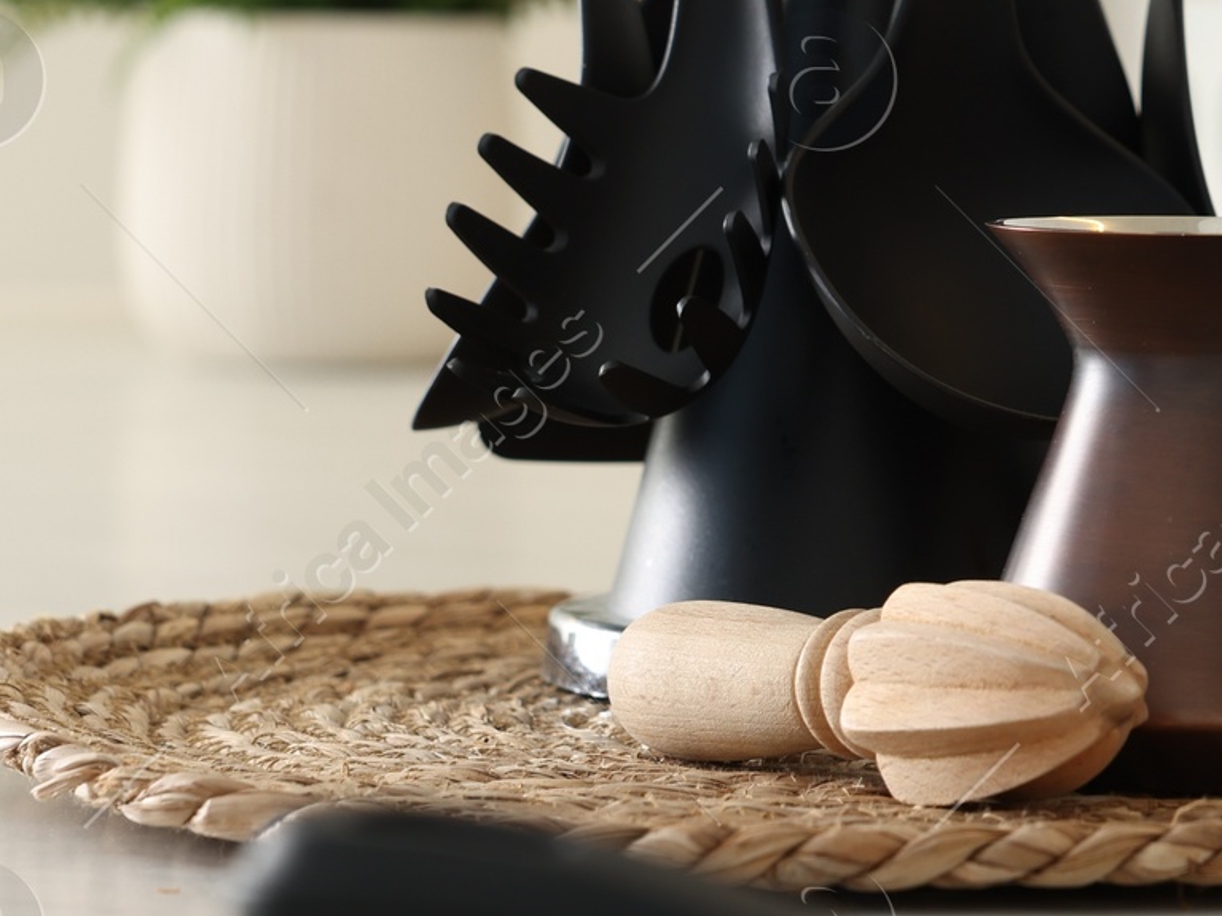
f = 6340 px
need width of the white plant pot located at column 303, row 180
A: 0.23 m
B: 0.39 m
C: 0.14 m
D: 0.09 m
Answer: C: 0.14 m
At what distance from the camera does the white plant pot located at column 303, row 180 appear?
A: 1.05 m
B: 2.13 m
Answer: B: 2.13 m
